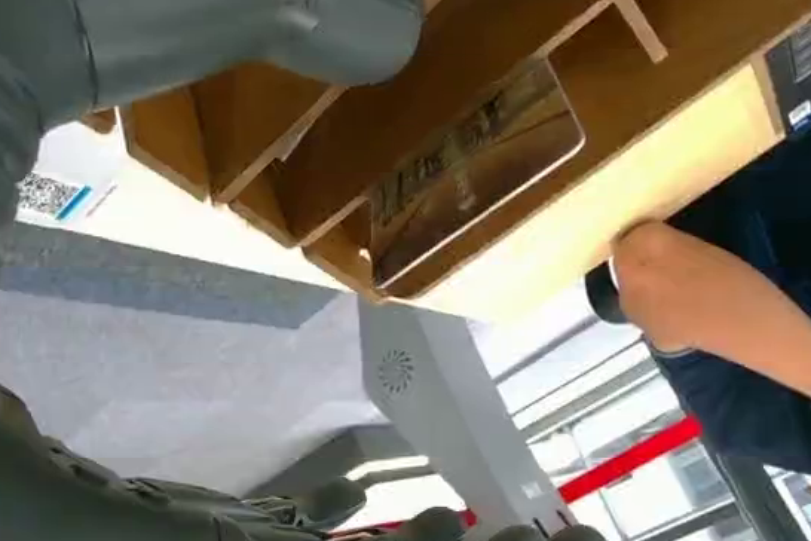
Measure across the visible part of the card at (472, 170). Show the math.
True size ≈ 5.9 cm
Edges: (368, 260), (565, 92)
Size in pixels = √((565 - 368)² + (260 - 92)²) = 259 px
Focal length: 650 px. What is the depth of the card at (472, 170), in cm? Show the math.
Distance from the camera = focal length · true size / size in pixels = 650 · 5.9 / 259 = 14.8 cm
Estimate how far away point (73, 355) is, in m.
1.948
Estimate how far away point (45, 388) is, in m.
2.063
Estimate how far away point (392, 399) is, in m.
1.387
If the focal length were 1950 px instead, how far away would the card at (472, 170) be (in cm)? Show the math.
Distance from the camera = focal length · true size / size in pixels = 1950 · 5.9 / 259 = 44.4 cm
